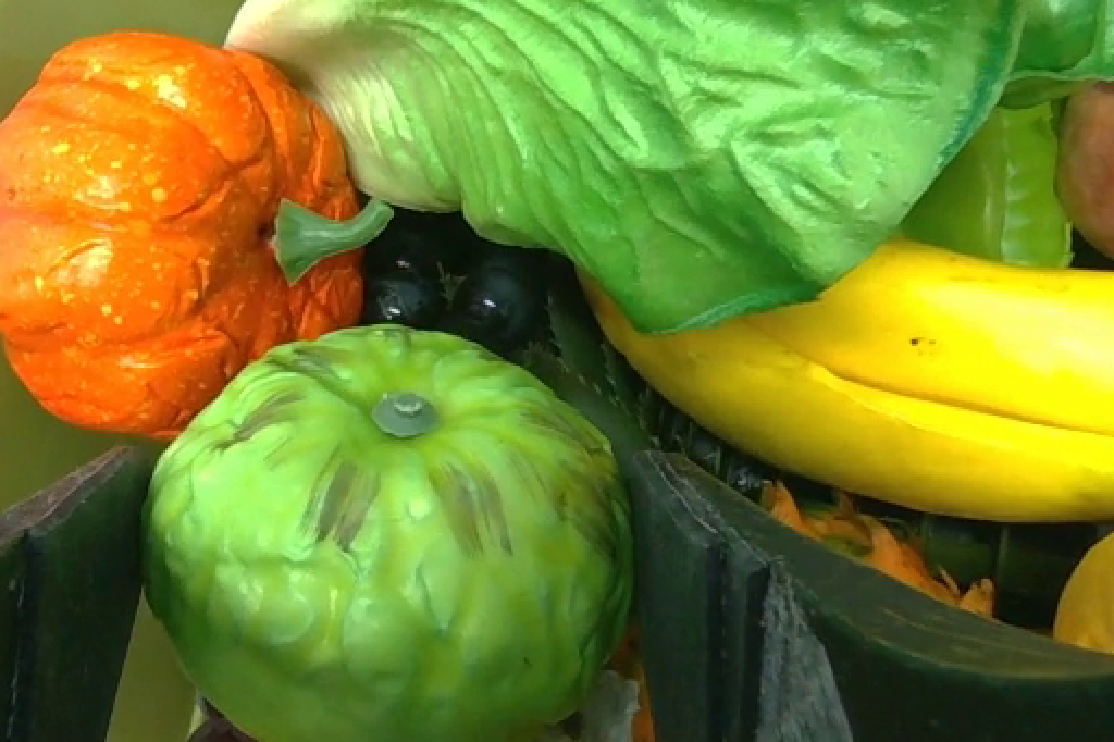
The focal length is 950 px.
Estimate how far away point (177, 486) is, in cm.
12.6
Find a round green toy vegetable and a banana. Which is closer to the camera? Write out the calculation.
Round green toy vegetable: pixel (392, 540), depth ≈ 11.4 cm
Banana: pixel (932, 458), depth ≈ 15.4 cm
Comparison: 11.4 < 15.4
Closer: round green toy vegetable
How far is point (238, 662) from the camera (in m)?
0.12
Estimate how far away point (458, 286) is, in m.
0.21
